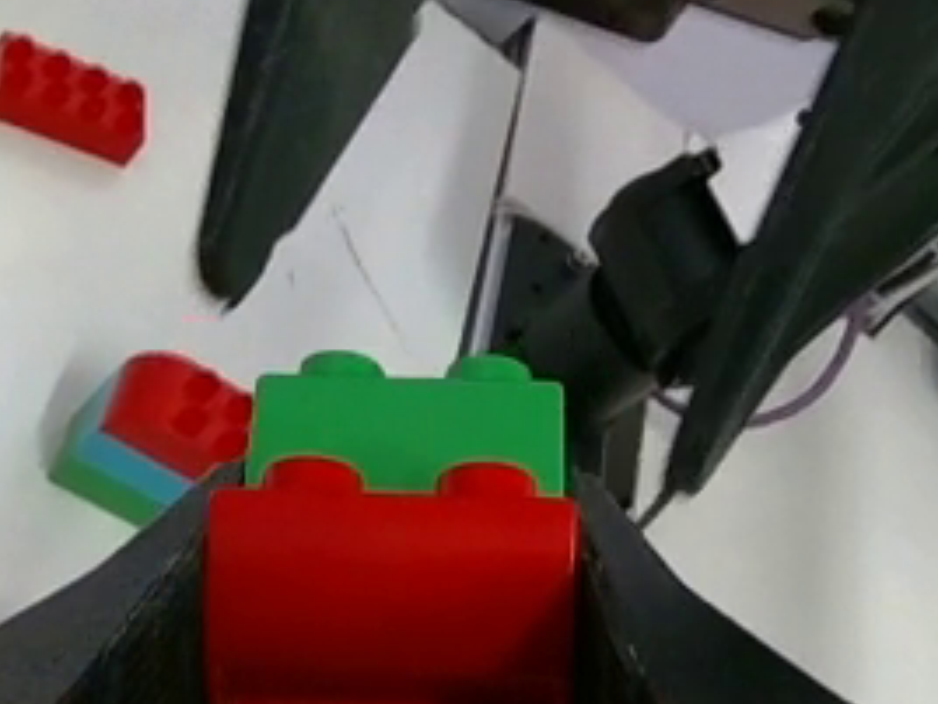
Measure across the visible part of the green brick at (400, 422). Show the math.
Physical size: about 3.1 cm
Edge pixels: (252, 417), (563, 429)
Apparent size = sqrt((563 - 252)^2 + (429 - 417)^2) = 311 px
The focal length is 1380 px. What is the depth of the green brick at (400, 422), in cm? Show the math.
Distance = focal length * physical size / apparent size = 1380 * 3.1 / 311 = 13.8 cm
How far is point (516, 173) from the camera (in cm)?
75.4
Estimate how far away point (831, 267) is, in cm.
18.7
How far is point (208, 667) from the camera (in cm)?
11.7
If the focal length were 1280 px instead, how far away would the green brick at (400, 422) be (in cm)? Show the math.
Distance = focal length * physical size / apparent size = 1280 * 3.1 / 311 = 12.8 cm
